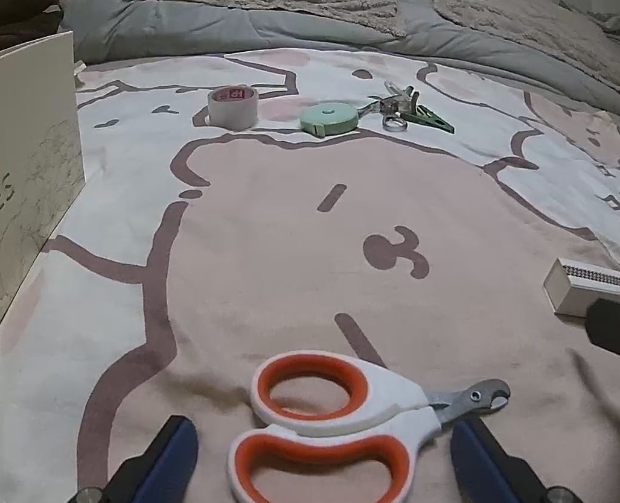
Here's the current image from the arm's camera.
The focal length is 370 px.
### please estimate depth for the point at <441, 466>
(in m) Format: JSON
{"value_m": 0.092}

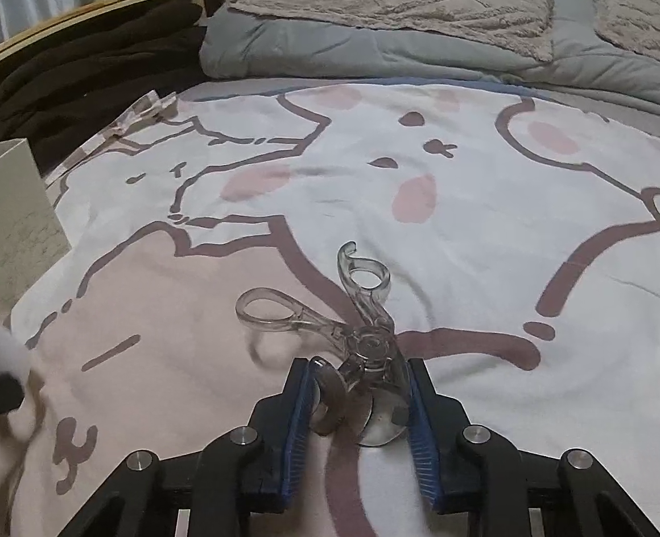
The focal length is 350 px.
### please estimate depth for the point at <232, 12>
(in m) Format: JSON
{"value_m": 0.619}

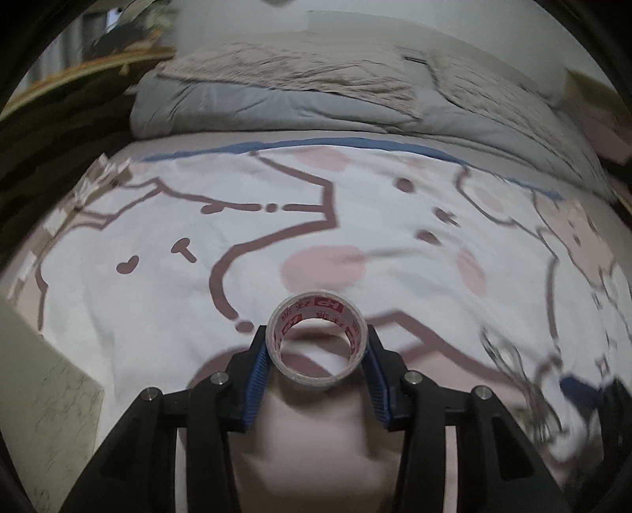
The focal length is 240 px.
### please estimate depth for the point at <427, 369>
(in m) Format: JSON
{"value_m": 0.122}

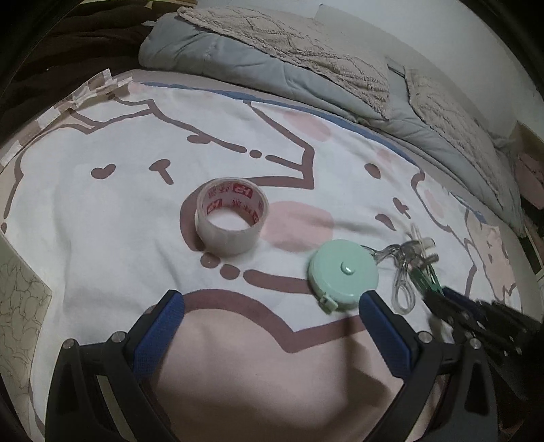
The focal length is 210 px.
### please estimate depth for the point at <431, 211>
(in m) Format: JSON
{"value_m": 0.230}

